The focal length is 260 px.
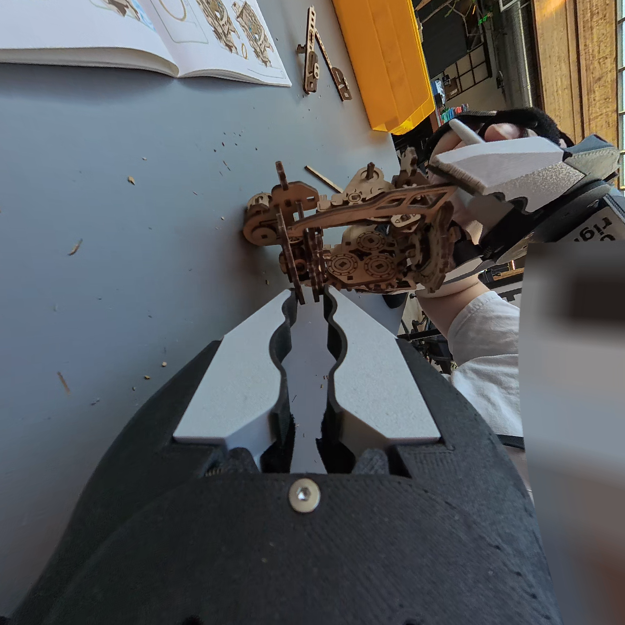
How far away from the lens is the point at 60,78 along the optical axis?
0.323 feet

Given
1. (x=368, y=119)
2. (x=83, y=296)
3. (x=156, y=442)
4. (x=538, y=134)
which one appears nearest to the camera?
(x=156, y=442)

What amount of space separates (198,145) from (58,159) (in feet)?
0.23

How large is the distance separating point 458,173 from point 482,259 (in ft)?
0.38

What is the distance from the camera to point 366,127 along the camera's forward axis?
1.502ft

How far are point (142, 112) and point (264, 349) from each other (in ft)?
0.42

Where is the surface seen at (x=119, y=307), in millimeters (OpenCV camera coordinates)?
(-74, -2, 101)

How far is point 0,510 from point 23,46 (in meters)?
0.14

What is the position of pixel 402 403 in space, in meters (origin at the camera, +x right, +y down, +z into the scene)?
(0.025, 0.025, 0.072)

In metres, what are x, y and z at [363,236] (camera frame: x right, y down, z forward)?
(0.032, -0.048, 0.165)

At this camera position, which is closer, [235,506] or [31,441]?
[235,506]

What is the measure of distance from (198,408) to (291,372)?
0.361 ft

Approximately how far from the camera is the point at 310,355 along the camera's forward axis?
0.20m

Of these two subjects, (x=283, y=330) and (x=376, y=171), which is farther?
(x=376, y=171)

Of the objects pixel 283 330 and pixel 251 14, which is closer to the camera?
pixel 283 330

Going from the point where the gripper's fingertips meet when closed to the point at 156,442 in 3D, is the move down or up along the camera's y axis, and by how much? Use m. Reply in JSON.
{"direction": "down", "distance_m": 0.046}

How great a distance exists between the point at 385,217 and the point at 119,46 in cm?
13.4

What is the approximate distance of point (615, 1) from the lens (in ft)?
13.27

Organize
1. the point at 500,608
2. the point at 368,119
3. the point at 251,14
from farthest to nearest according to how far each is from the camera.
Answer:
1. the point at 368,119
2. the point at 251,14
3. the point at 500,608

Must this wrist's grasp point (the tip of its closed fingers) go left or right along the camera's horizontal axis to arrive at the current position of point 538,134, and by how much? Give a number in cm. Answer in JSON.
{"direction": "right", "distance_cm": 12.2}

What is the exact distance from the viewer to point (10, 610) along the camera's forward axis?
0.223 feet

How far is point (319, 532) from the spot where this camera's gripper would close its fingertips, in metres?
0.12

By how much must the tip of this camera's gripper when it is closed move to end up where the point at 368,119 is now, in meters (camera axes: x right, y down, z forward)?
(0.103, -0.340, 0.328)

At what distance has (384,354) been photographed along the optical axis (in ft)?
0.29

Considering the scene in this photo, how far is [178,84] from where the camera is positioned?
14.3 centimetres

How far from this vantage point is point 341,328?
0.329 ft

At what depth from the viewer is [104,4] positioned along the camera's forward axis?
0.10 meters
